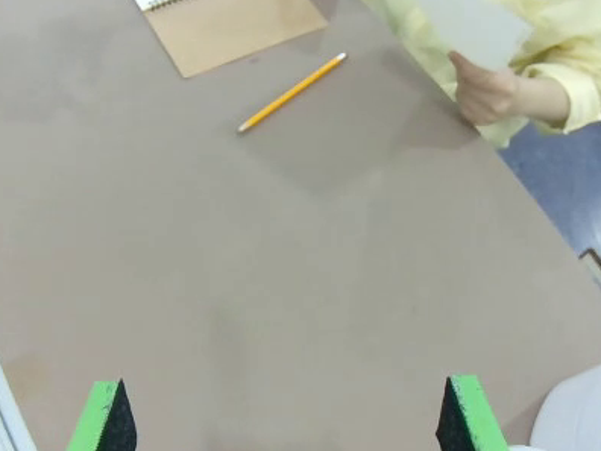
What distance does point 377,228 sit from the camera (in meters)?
0.58

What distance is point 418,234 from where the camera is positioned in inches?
22.73

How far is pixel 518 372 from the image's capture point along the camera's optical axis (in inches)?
20.48

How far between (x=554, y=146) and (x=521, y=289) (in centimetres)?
146.6

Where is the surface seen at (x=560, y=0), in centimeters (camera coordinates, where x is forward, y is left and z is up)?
(59.0, -32.0, 27.7)

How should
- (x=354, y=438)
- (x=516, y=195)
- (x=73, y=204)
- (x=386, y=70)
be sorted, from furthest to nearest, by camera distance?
(x=386, y=70) → (x=516, y=195) → (x=73, y=204) → (x=354, y=438)

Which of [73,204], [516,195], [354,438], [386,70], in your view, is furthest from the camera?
[386,70]

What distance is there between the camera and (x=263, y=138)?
0.61 meters

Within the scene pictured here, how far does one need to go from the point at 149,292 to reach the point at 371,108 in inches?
13.03

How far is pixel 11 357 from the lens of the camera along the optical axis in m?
0.48

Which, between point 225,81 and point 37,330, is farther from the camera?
point 225,81

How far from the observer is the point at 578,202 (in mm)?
1727

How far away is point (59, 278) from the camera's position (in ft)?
1.71

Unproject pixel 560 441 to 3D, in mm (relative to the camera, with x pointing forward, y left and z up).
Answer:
(432, -234, -192)

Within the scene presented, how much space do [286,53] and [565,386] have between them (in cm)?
50.0

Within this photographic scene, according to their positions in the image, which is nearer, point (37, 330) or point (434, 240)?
point (37, 330)

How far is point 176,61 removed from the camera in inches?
25.59

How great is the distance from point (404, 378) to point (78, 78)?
0.51 meters

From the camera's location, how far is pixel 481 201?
603mm

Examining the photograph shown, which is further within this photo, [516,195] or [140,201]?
[516,195]

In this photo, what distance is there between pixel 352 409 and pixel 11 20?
67.1 centimetres

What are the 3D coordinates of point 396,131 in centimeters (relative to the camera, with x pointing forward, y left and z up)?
(63.3, -11.2, 11.0)

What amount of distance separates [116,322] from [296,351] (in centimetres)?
17.7
